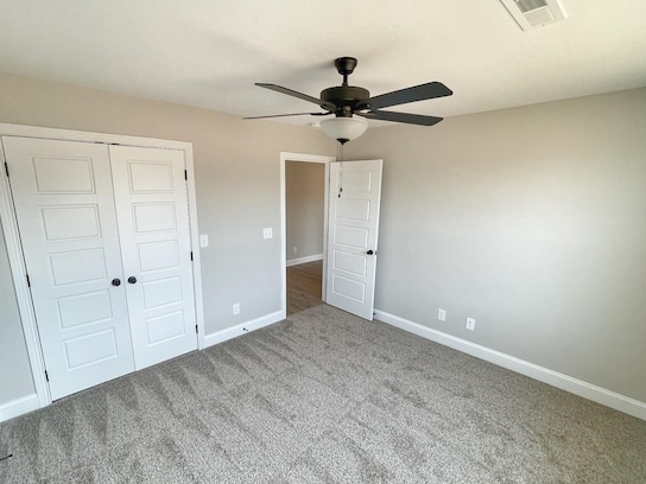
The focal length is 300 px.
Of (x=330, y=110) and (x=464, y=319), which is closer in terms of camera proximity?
(x=330, y=110)

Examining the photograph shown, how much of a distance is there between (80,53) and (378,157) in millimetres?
2928

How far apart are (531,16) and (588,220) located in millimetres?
1849

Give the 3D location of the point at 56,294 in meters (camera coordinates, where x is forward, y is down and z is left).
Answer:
(2.26, 0.42, 2.08)

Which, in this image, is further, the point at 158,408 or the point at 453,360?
the point at 453,360

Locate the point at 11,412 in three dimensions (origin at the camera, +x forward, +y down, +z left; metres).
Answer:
(2.13, 1.28, 2.33)

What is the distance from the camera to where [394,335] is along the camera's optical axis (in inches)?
141

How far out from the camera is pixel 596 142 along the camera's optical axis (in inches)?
94.8

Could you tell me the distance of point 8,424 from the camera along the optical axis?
2069mm

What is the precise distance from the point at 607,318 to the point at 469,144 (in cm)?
187

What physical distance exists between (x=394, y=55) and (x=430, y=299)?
8.50 feet

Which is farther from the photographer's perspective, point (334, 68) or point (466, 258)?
point (466, 258)

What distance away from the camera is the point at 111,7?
1.24 metres

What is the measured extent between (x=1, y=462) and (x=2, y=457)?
4 centimetres

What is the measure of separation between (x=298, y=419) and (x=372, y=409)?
0.59m

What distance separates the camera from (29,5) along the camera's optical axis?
1207mm

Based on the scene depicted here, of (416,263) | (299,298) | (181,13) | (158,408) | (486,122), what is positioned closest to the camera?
(181,13)

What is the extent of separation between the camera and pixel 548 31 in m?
1.48

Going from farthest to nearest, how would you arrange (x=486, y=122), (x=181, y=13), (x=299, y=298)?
(x=299, y=298) → (x=486, y=122) → (x=181, y=13)

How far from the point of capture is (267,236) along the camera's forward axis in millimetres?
3637

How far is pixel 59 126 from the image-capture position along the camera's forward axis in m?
2.15

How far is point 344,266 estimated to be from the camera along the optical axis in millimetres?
4150

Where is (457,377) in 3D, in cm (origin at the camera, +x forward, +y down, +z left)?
(281, 127, -124)
